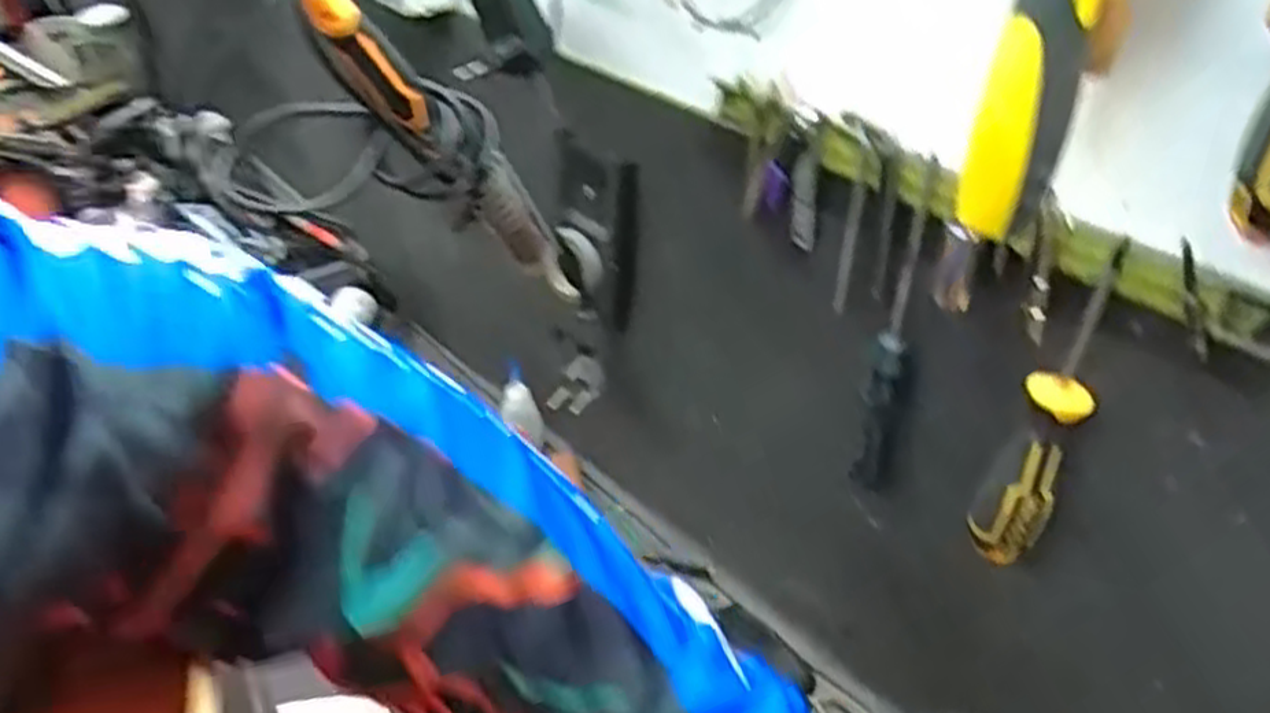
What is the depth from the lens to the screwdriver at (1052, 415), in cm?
42.7
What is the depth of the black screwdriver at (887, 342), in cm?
50.4
